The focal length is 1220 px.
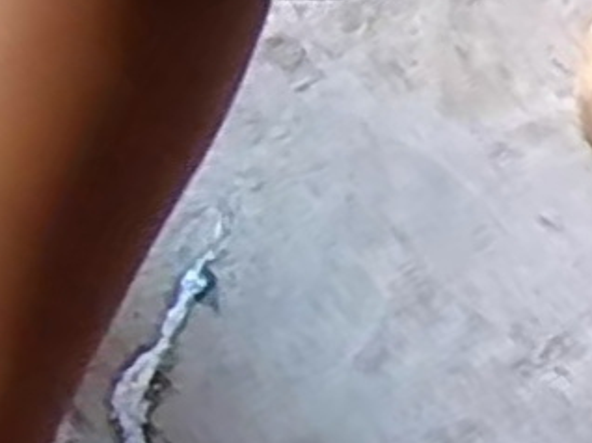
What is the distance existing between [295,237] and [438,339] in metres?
0.068

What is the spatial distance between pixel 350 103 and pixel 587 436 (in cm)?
15.9

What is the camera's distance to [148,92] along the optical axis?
0.934ft

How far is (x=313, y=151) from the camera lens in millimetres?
501

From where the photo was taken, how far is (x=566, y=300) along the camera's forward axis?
19.29 inches

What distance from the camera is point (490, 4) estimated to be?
21.22 inches

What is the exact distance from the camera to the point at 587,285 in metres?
0.493

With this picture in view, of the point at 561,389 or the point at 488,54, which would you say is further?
the point at 488,54

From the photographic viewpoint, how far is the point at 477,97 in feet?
1.718

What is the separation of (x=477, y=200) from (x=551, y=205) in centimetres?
2.9

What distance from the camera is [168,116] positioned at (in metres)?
0.290

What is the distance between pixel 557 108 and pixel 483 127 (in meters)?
0.032

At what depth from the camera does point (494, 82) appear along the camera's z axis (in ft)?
1.728

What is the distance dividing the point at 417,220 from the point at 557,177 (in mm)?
61

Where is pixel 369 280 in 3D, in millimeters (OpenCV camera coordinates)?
(29, 23, 487)

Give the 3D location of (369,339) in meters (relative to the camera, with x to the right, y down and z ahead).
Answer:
(0.028, 0.045, 0.479)

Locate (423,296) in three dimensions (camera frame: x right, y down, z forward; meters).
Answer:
(0.049, 0.029, 0.486)

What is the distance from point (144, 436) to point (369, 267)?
0.110m

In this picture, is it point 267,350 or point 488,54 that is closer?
point 267,350

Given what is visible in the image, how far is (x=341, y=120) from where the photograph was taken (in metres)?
0.510
